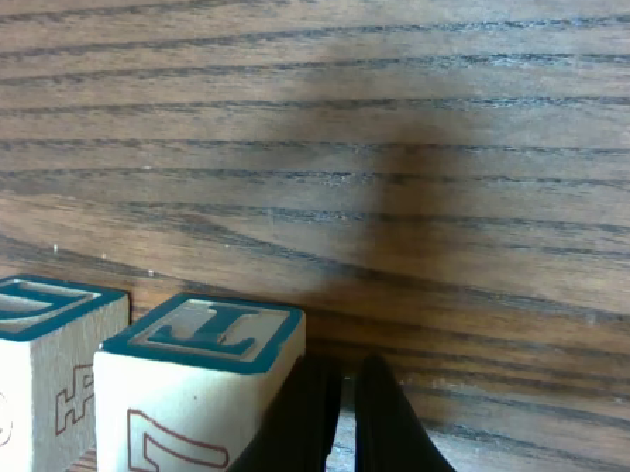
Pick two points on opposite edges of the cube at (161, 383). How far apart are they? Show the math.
Real size ≈ 3.1 cm
Edge pixels: (97, 383), (282, 383)
Size in pixels = 282 − 97 = 185 px
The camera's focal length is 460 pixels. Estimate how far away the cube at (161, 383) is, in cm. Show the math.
Distance = focal length × real size / size in pixels = 460 × 3.1 / 185 = 7.7 cm
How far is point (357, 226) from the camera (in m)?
0.094
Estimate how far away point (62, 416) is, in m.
0.085
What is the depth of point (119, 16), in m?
0.096
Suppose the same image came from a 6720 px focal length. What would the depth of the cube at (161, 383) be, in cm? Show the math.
Distance = focal length × real size / size in pixels = 6720 × 3.1 / 185 = 112.6 cm
